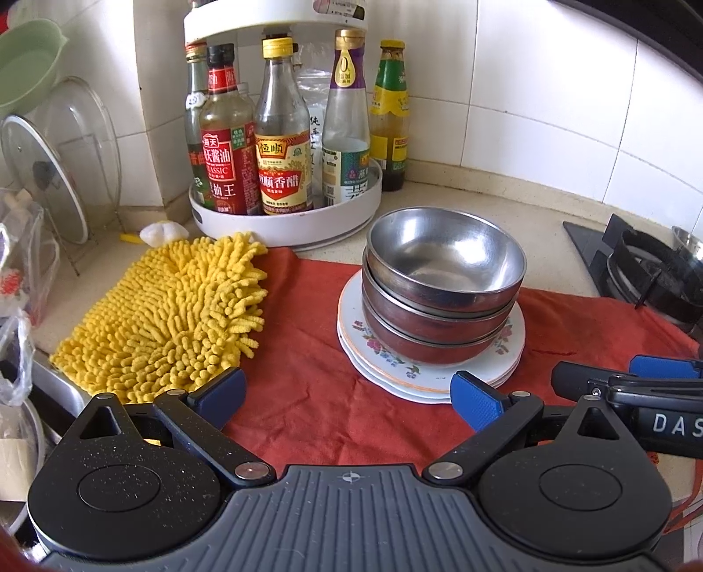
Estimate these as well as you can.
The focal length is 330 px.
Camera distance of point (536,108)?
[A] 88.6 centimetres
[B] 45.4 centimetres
B
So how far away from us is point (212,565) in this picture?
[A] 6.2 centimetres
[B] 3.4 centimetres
B
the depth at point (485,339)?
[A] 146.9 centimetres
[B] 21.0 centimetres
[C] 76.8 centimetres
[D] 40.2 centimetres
B
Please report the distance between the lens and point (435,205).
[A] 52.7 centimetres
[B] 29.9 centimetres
A
